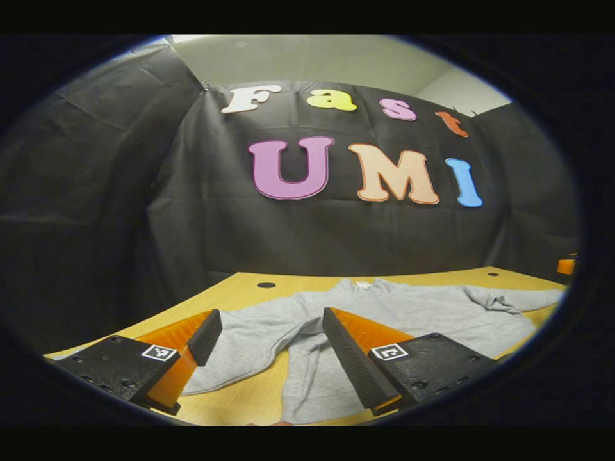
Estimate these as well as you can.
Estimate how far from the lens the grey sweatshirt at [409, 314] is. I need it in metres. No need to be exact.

0.33 metres or so.

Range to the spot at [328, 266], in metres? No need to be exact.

Roughly 0.69 metres.

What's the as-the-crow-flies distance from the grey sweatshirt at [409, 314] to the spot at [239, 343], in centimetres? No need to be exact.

Approximately 31 centimetres.

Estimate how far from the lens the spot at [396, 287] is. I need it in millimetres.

Close to 470 millimetres.

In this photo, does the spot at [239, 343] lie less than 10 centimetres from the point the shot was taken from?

no

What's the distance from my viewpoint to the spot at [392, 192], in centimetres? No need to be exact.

70 centimetres.

